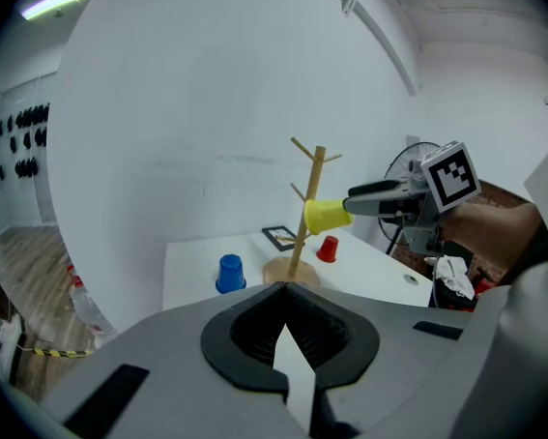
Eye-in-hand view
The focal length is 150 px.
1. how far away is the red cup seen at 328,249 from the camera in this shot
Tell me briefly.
47.7cm from the camera.
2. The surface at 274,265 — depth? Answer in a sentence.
Its depth is about 41.8cm.
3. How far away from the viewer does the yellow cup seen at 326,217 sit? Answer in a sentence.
The depth is 24.7cm.
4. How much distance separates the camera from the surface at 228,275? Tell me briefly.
Looks like 29.9cm.
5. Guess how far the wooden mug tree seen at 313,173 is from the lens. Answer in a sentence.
That's 28.6cm.
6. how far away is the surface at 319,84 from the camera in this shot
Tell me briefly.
Maybe 45.5cm.
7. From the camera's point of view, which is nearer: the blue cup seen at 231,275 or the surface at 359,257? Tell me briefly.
Going with the blue cup seen at 231,275.
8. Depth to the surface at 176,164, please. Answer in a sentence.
It's roughly 36.9cm from the lens.
